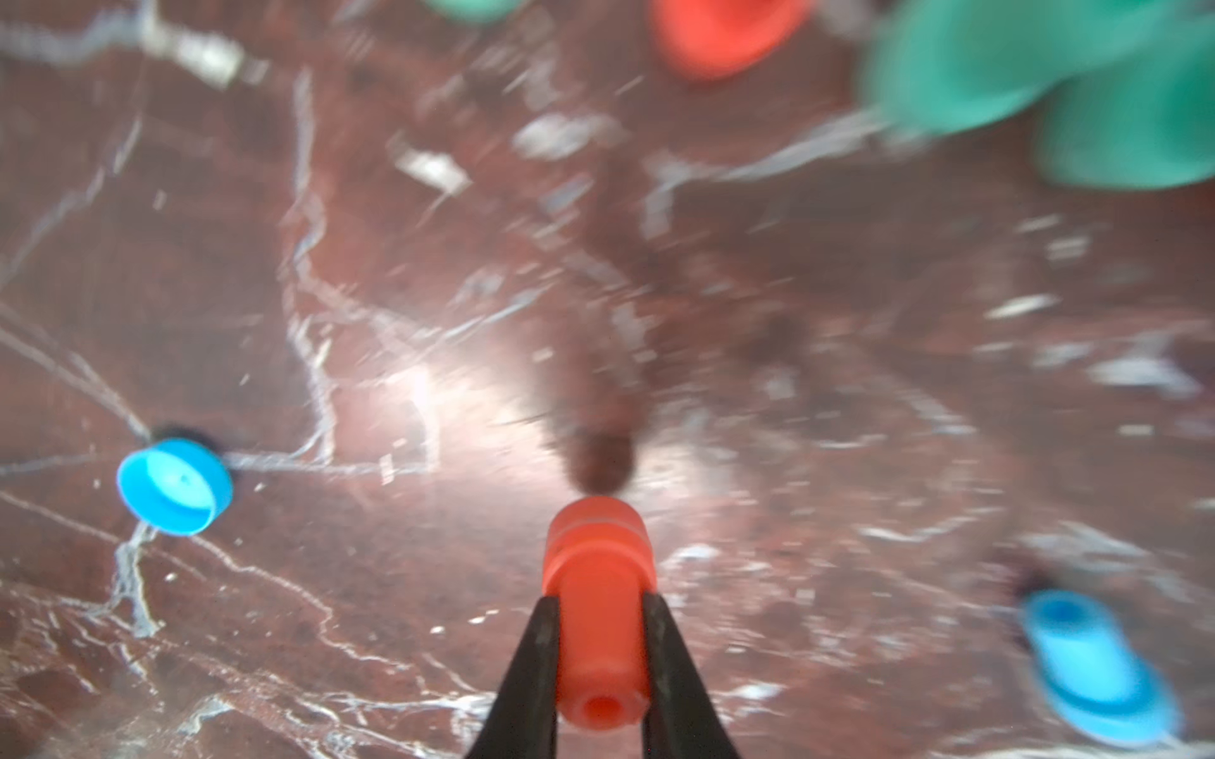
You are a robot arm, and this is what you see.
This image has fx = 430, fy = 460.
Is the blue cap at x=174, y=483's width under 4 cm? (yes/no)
yes

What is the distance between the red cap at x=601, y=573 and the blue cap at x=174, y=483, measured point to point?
about 135 mm

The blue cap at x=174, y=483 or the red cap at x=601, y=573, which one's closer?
the red cap

